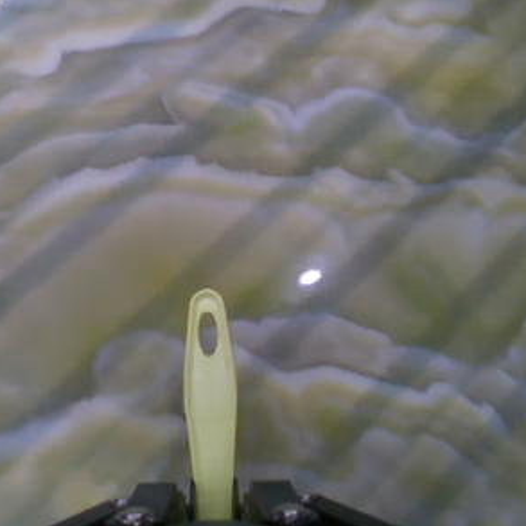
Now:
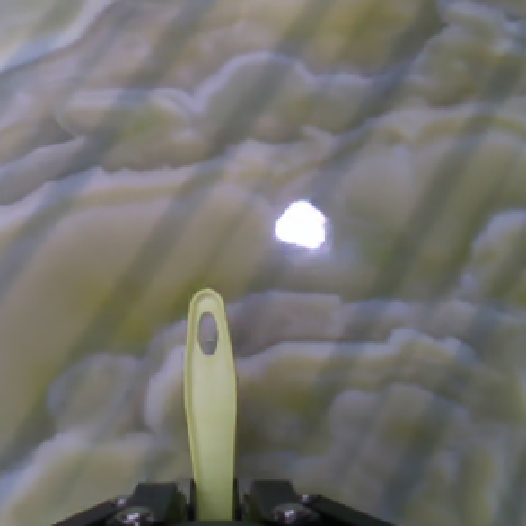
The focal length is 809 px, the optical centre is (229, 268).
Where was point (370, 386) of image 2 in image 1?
[400, 430]
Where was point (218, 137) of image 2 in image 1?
[310, 157]
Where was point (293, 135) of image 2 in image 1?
[379, 175]
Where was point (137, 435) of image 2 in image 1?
[171, 417]
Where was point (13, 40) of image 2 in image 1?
[142, 18]
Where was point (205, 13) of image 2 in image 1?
[325, 41]
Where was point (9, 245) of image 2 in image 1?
[93, 206]
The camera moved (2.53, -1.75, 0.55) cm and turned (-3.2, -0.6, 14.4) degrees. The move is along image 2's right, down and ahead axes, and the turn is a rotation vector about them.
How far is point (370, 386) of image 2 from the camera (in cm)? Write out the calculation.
Match in image 1: (400, 430)
Lens distortion: small
Corrected for the turn = (400, 430) rotated by (3.2, 0.6, -14.4) degrees = (437, 336)
Shift in x = 437 − 370 = 67 px
Pixels from centre = 437 − 229 = 208 px
Depth = (focal length × move right − pixels from centre × move ahead) ÷ shift = (809 × 2.53 − 208 × 0.55) ÷ 67 = (2046.77 − 114.4) ÷ 67 = 1932.37 ÷ 67 = 28.8 cm
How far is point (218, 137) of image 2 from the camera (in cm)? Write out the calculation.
Match in image 1: (310, 157)
Lens distortion: small
Corrected for the turn = (310, 157) rotated by (3.2, 0.6, -14.4) degrees = (283, 93)
Shift in x = 283 − 218 = 65 px
Pixels from centre = 283 − 229 = 54 px
Depth = (focal length × move right − pixels from centre × move ahead) ÷ shift = (809 × 2.53 − 54 × 0.55) ÷ 65 = (2046.77 − 29.7) ÷ 65 = 2017.07 ÷ 65 = 31.0 cm
